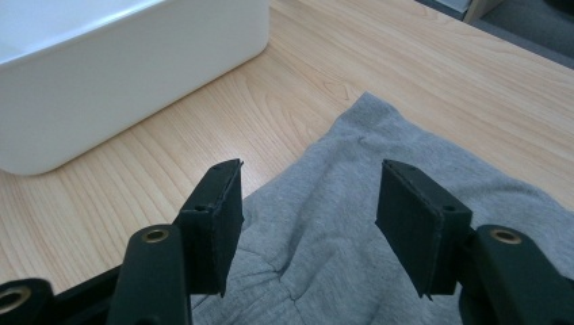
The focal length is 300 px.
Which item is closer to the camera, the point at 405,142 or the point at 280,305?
the point at 280,305

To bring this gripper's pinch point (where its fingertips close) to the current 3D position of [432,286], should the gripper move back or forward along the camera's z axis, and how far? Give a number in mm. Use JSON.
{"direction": "back", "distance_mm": 37}

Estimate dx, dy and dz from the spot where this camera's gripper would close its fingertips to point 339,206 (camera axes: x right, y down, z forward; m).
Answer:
(0.022, 0.019, 0.057)

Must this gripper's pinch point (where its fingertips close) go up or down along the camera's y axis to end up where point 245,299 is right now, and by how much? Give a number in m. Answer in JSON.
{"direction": "down", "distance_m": 0.055}

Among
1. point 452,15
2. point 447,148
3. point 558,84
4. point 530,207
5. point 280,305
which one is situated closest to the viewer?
point 280,305

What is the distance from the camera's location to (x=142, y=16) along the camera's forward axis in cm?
21.1

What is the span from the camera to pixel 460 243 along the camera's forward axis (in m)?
0.071

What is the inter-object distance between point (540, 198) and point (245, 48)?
0.258m

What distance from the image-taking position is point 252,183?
0.728 feet

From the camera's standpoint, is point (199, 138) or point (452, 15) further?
point (452, 15)

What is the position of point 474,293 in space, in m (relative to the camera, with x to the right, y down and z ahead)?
(0.043, 0.030, 0.066)

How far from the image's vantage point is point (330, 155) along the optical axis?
7.33 inches

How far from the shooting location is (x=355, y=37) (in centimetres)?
31.9

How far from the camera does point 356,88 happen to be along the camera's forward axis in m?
0.275

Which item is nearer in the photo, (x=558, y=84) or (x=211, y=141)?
(x=211, y=141)

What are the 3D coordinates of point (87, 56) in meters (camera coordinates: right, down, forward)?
(-0.139, -0.074, 0.203)

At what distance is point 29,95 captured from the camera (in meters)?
0.195

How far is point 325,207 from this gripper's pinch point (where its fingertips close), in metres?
0.058

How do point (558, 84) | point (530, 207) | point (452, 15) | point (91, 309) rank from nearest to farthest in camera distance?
point (91, 309) < point (530, 207) < point (558, 84) < point (452, 15)

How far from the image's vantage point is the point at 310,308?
0.442 ft

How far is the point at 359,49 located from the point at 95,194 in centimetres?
27.6

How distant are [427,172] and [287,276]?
10.7cm

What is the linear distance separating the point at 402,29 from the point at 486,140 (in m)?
0.161

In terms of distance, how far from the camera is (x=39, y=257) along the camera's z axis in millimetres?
195

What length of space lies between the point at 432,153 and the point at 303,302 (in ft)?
0.401

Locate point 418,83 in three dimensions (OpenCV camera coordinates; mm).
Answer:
(126, -75, 277)

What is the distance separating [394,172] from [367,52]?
0.811 feet
